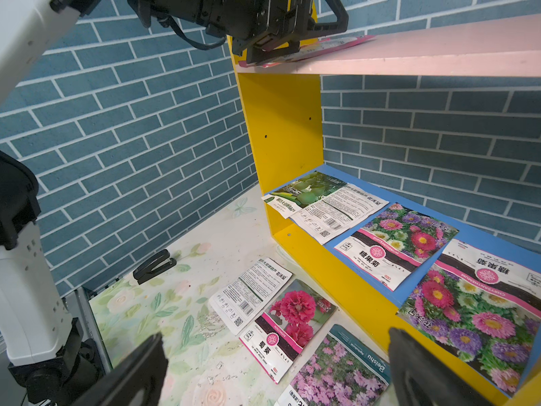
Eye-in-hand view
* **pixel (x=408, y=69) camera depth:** 18.6 centimeters
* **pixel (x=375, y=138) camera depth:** 64.1 centimeters
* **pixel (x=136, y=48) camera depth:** 60.0 centimeters
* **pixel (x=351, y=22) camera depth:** 55.9 centimeters
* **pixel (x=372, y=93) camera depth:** 59.2 centimeters
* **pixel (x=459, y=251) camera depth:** 34.9 centimeters
